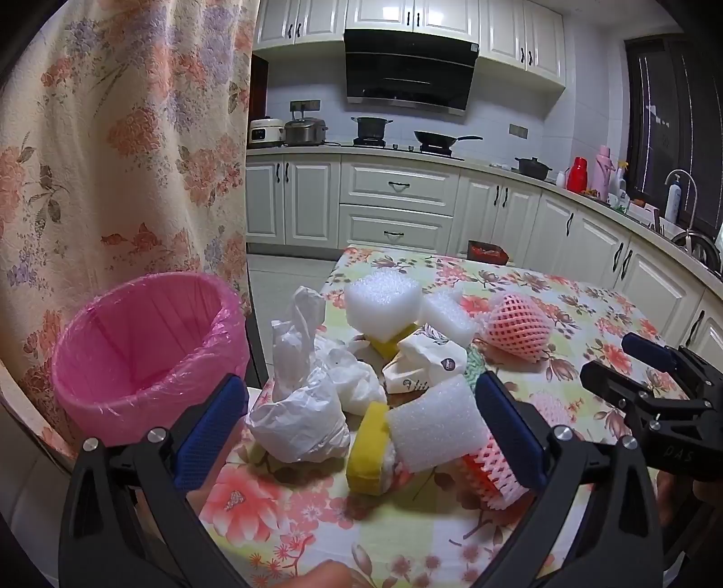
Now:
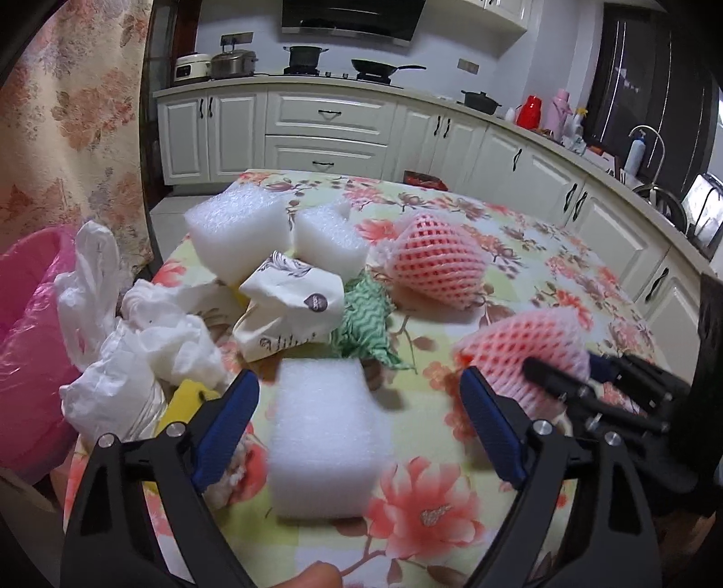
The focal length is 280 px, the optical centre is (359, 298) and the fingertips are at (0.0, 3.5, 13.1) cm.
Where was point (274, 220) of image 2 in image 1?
[415, 300]
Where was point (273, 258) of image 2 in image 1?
[425, 328]
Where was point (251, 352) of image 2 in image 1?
[393, 387]
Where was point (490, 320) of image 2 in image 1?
[553, 370]
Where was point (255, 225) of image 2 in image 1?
[405, 303]
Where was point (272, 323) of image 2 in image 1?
[415, 371]
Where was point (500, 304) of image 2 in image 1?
[560, 358]
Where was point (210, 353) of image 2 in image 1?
[378, 387]
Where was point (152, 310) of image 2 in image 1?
[339, 355]
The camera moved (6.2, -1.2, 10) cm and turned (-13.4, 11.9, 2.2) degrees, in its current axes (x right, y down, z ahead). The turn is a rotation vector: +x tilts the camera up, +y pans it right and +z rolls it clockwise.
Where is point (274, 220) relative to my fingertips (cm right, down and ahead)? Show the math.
In image 1: (415, 300)
Lens distortion: too large to triangulate
Depth by eye ~ 20.1 cm
Right of the camera ~ -6.5 cm
Down from the camera ~ -5.9 cm
Offset = (right, down, depth) - fingertips = (-6.5, -5.9, 20.1) - (0.0, 3.5, 13.1) = (-6.5, -9.4, 7.0) cm
Between the fingers? no
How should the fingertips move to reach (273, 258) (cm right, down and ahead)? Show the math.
In image 1: (425, 328)
Lens distortion: small
Without the rotation = (425, 328) rotated by (13.4, -11.9, -2.2) degrees = (365, 261)
Shift in x = 365 - 273 = 92 px
Pixels from centre = 365 - 359 = 6 px
Depth = (focal length * move right - pixels from centre * move ahead) / shift = (280 * 6.2 - 6 * 10) / 92 = (1736 - 60) / 92 = 1676 / 92 = 18.2 cm
Right of the camera ~ -5.9 cm
Down from the camera ~ -2.7 cm
Offset = (right, down, depth) - fingertips = (-5.9, -2.7, 18.2) - (0.0, 3.5, 13.1) = (-5.9, -6.2, 5.1) cm
Between the fingers? no
